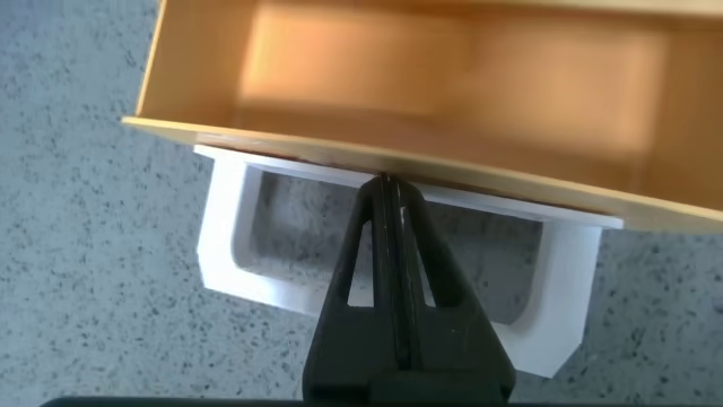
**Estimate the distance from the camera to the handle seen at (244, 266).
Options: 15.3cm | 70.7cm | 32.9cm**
15.3cm

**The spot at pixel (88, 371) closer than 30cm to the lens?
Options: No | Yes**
Yes

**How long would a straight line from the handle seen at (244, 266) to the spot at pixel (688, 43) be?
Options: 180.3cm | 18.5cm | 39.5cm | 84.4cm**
18.5cm

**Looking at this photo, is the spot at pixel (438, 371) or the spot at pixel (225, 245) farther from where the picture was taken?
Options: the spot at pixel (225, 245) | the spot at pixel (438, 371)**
the spot at pixel (225, 245)

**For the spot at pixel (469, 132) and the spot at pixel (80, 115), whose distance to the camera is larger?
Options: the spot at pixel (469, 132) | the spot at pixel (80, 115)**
the spot at pixel (80, 115)

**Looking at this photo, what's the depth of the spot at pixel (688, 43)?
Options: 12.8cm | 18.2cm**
12.8cm

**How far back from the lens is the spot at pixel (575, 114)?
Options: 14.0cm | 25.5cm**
14.0cm

